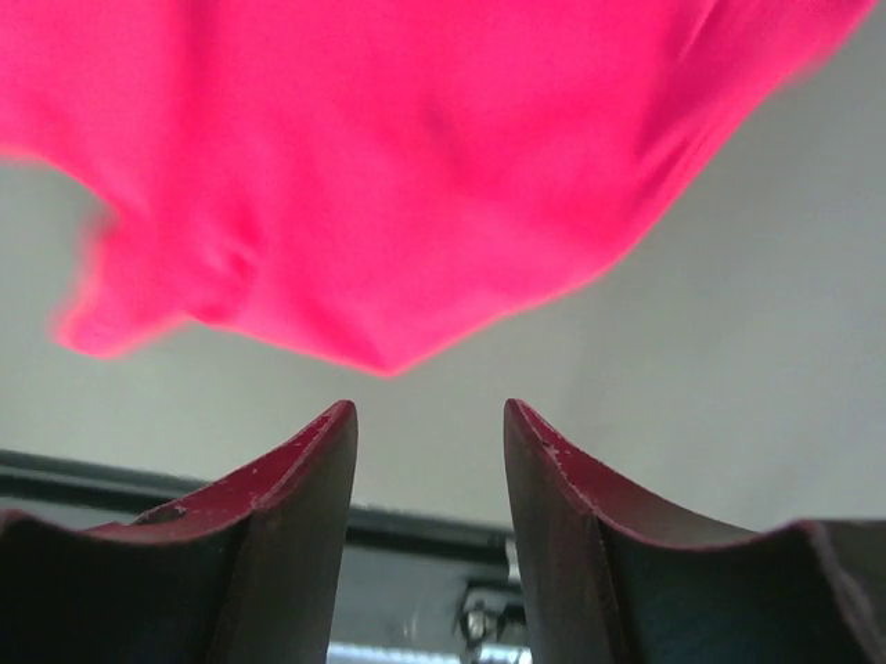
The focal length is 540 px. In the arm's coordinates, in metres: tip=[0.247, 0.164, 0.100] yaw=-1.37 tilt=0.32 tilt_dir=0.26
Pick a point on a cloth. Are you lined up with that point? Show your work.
Cloth: pixel (352, 183)
Where the gripper would land: (435, 278)
Gap right in the image ≈ -0.031 m
Gap up in the image ≈ 0.038 m
Image right, in the arm's axes = (cos(yaw), sin(yaw)) = (cos(-1.37), sin(-1.37)) = (0.199, -0.980)
Image up, in the arm's axes = (-sin(yaw), cos(yaw)) = (0.980, 0.199)
Move = gap right · image right + gap up · image up = -0.031 · (0.199, -0.980) + 0.038 · (0.980, 0.199) = (0.031, 0.038) m
Goal = tip + move = (0.247, 0.164) + (0.031, 0.038) = (0.278, 0.202) m
Length of the move = √(0.031² + 0.038²) = 0.049 m
Lined up (within 0.02 m)? 0.049 ≥ 0.02, so no
